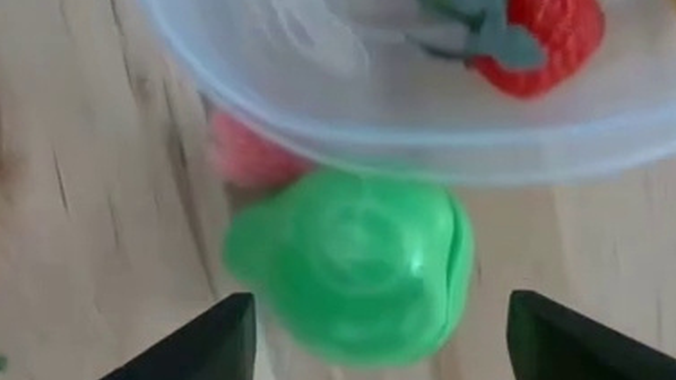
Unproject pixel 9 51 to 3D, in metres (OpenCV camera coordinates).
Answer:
(-0.091, -0.038, 0.162)

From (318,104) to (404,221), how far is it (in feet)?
0.182

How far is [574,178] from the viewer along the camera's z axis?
0.157 m

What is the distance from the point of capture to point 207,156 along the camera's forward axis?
16.2 cm

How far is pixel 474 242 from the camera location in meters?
0.160

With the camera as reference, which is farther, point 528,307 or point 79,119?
point 79,119

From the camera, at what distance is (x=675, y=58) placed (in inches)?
6.03

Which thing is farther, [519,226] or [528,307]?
[519,226]

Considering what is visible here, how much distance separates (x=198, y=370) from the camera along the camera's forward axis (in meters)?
0.073

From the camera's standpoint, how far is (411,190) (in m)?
0.118

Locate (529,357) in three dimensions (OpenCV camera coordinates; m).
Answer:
(0.031, 0.027, 0.094)

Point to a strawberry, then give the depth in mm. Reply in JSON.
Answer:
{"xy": [538, 11], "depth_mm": 122}

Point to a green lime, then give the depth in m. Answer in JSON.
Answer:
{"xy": [350, 259], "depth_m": 0.116}

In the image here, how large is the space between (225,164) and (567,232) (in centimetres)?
9.3

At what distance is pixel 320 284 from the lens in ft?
0.388

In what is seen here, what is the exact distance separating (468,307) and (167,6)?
0.116m

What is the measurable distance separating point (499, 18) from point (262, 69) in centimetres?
6.4

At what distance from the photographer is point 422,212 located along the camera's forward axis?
11.7cm
